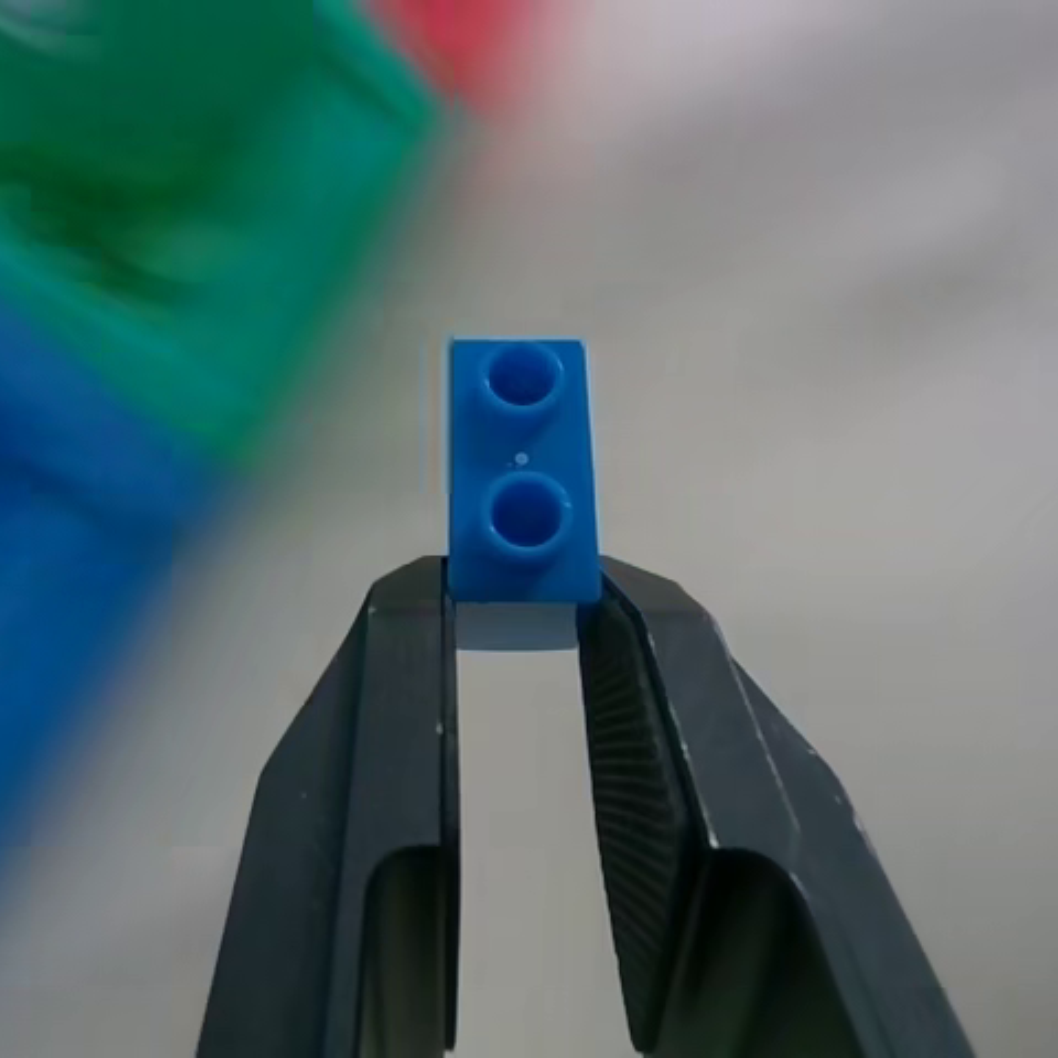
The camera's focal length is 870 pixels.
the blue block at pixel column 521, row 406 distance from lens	91 mm
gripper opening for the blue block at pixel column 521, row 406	14 mm
